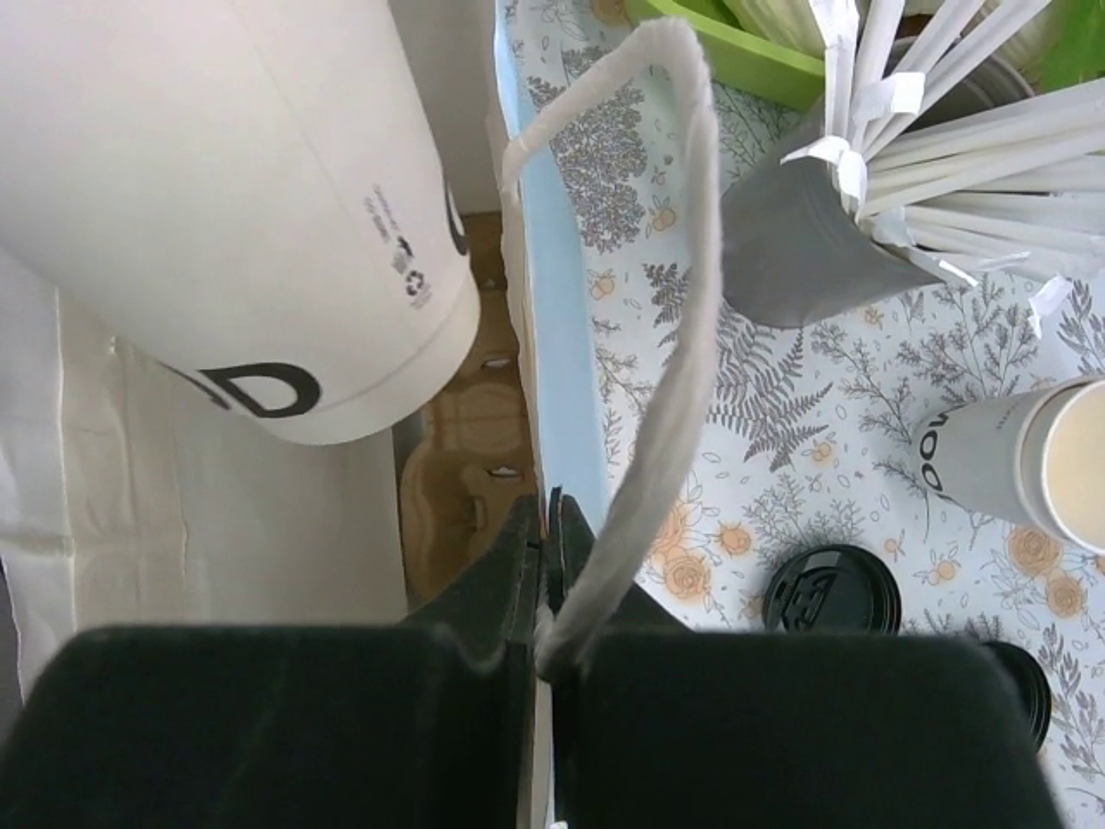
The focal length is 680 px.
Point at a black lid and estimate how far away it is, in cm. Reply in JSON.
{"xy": [831, 588], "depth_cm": 43.4}
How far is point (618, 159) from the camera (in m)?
0.43
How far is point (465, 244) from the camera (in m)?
0.14
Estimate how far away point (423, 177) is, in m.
0.12
